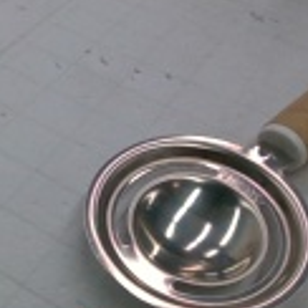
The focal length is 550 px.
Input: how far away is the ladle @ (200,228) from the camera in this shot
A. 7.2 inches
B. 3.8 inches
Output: A
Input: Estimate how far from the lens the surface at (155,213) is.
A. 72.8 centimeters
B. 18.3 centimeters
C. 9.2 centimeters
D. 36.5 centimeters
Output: B
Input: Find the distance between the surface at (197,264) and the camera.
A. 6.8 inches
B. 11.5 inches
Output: A
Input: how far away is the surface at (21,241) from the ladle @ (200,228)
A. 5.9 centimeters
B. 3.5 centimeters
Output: A
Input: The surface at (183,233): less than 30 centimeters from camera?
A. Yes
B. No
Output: A
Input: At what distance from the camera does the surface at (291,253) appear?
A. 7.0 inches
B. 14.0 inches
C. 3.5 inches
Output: A
